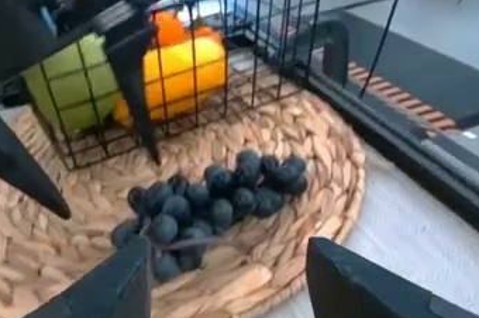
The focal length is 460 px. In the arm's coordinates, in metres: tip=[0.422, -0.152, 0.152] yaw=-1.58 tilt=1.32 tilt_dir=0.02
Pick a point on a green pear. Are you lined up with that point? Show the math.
Green pear: pixel (76, 76)
Going straight down, the gripper lands: below the image
Error right in the image: about -0.103 m
Error up in the image: about 0.241 m
Image right, in the arm's axes = (cos(yaw), sin(yaw)) = (cos(-1.58), sin(-1.58)) = (-0.009, -1.000)
Image up, in the arm's axes = (-sin(yaw), cos(yaw)) = (1.000, -0.009)
Move = error right * image right + error up * image up = -0.103 * (-0.009, -1.000) + 0.241 * (1.000, -0.009) = (0.242, 0.101) m
Target = tip + move = (0.422, -0.152) + (0.242, 0.101) = (0.664, -0.051) m
Distance to move = sqrt(0.242^2 + 0.101^2) = 0.262 m
Lined up (within 0.02 m)? 0.262 >= 0.02, so no
